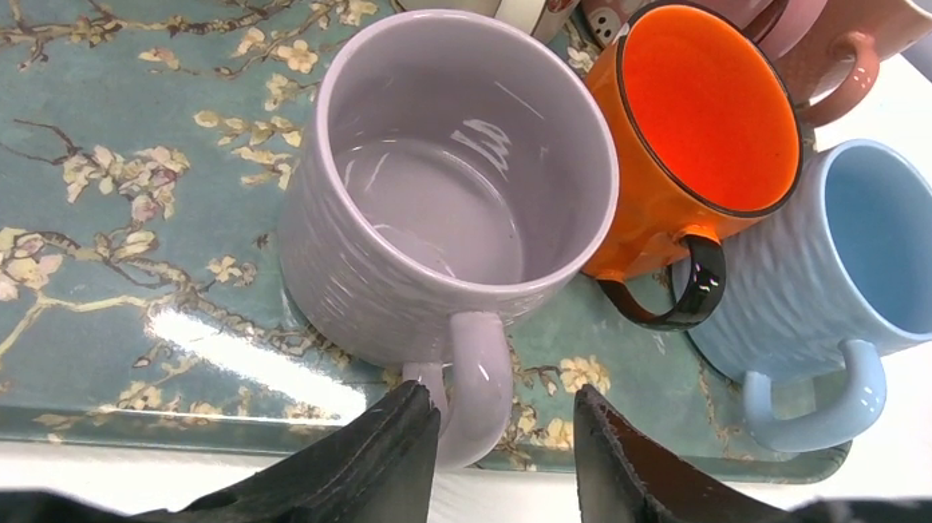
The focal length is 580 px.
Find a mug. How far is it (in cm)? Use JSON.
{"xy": [447, 217], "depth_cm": 24.5}
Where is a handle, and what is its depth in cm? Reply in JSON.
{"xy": [818, 431], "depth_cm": 22.9}
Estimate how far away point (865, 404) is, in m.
0.219
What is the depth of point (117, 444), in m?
0.185
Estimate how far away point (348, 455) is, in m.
0.094
